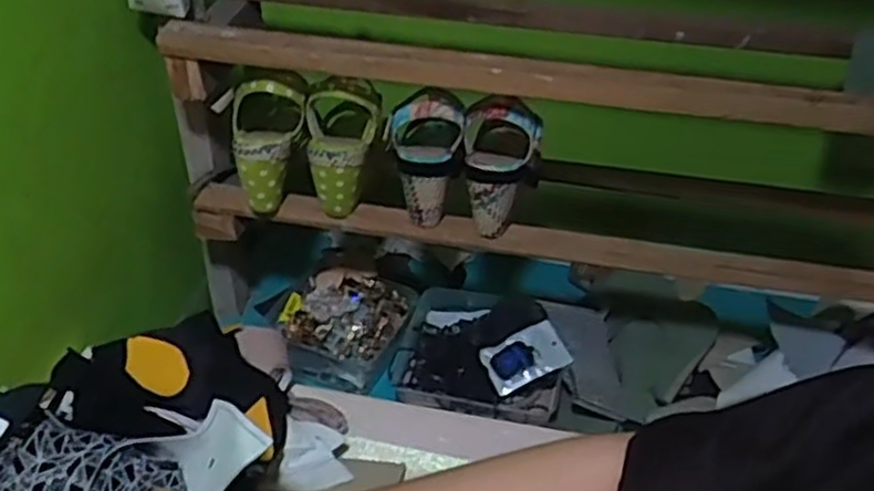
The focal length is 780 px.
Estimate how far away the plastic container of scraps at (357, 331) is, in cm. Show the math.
Opposite edges: (278, 318), (408, 317)
Real size across the line of sight: about 17.3 cm
Size in the image = sqrt((408 - 278)^2 + (318 - 317)^2) = 130 px
Depth = focal length * real size / size in the image = 780 * 17.3 / 130 = 103.8 cm
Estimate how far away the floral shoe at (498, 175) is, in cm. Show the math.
Opposite edges: (496, 94), (496, 238)
Real size across the line of sight: about 15.5 cm
Size in the image = 238 - 94 = 144 px
Depth = focal length * real size / size in the image = 780 * 15.5 / 144 = 84.0 cm
